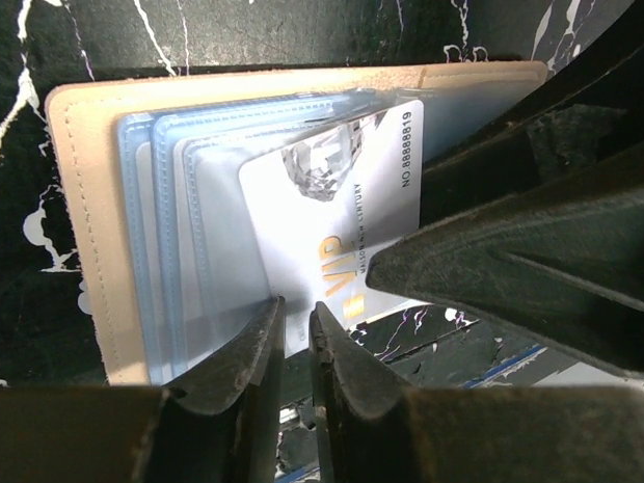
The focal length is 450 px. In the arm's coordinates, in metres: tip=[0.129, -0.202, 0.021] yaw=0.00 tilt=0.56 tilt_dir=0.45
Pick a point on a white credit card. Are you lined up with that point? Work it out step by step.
White credit card: at (334, 187)
Where the gripper would land: (291, 304)
Gap right in the image ≈ 0.014 m
Gap up in the image ≈ 0.041 m
Image right, in the arm's axes = (cos(yaw), sin(yaw)) = (cos(0.00), sin(0.00)) = (1.000, 0.000)
Image up, in the arm's axes = (-sin(yaw), cos(yaw)) = (0.000, 1.000)
Move = gap right × image right + gap up × image up = 0.014 × (1.000, 0.000) + 0.041 × (0.000, 1.000) = (0.014, 0.041) m
Goal = tip + move = (0.129, -0.202) + (0.014, 0.041) = (0.143, -0.161) m
Distance to move = √(0.014² + 0.041²) = 0.043 m
Lined up (within 0.02 m)? 0.043 ≥ 0.02, so no
